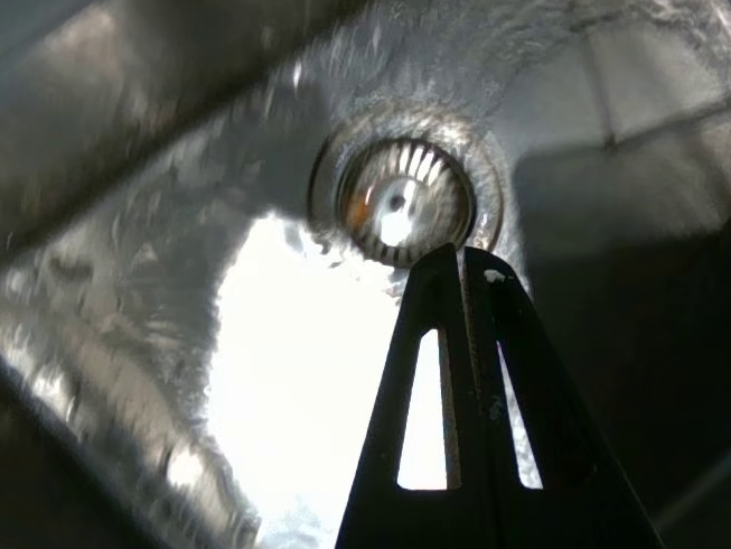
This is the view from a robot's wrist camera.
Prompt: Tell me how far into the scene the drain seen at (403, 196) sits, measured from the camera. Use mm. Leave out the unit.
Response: 429

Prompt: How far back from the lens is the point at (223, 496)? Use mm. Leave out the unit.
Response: 429

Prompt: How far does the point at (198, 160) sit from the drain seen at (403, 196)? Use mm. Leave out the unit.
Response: 117

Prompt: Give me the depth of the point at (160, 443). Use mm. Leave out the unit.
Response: 421

